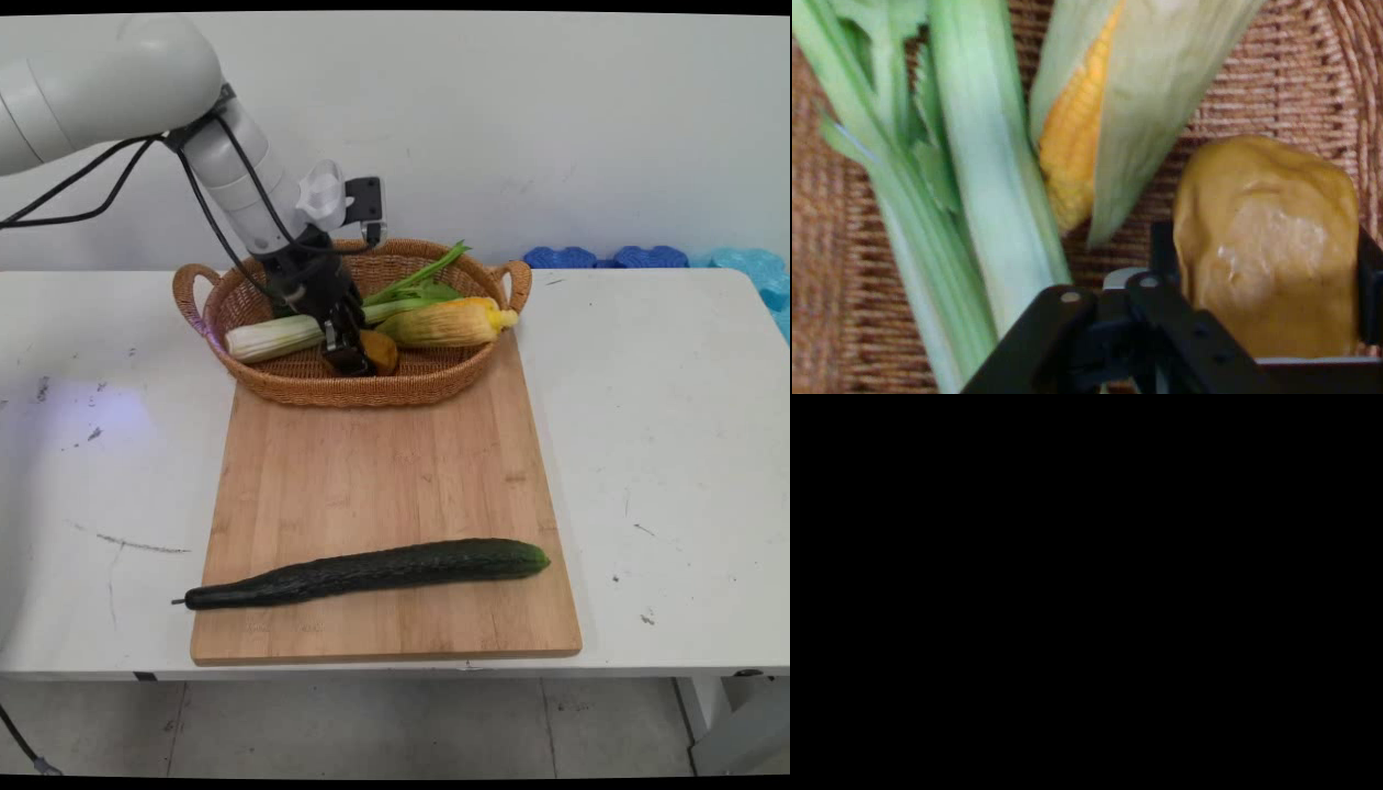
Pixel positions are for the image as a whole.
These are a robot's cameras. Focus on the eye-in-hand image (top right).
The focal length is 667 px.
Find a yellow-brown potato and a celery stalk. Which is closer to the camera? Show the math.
Yellow-brown potato: at (1269, 247), depth ≈ 16.1 cm
Celery stalk: at (981, 136), depth ≈ 19.1 cm
Comparison: 16.1 < 19.1
Closer: yellow-brown potato
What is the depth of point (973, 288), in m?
0.199
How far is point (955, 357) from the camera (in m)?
0.198
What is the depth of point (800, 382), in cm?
23.1
